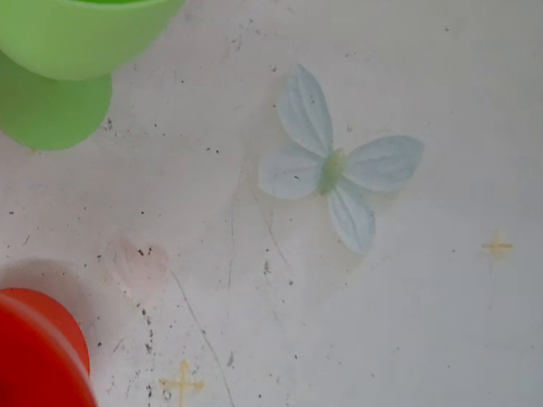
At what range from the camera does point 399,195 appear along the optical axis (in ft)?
1.183

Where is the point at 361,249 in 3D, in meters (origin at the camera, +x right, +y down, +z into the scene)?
(0.050, 0.027, 0.343)

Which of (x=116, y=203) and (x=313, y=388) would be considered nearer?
(x=116, y=203)

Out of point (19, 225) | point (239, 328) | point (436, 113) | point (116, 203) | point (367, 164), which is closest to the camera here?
point (19, 225)

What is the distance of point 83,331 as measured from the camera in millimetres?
255

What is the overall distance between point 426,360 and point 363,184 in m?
0.107

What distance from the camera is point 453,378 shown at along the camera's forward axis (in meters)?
0.363

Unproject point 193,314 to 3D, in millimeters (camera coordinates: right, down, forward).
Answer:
(-46, 60, 286)

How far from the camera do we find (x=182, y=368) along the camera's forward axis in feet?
0.918

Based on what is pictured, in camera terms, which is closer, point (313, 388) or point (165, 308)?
point (165, 308)

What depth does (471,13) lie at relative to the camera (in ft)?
1.335

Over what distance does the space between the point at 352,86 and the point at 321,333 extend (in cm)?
15.0

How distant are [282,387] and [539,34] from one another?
1.009 ft

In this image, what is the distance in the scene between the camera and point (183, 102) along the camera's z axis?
0.296 m

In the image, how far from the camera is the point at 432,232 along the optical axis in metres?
0.369

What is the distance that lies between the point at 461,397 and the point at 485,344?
0.119ft

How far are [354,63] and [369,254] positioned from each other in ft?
0.384

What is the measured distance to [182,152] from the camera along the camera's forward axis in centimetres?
29.3

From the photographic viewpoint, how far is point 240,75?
0.316 meters

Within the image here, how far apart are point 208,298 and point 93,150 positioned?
10.5 centimetres

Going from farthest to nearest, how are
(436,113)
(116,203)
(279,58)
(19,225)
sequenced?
(436,113) → (279,58) → (116,203) → (19,225)

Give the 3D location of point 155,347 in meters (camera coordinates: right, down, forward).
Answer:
(-0.065, 0.076, 0.274)
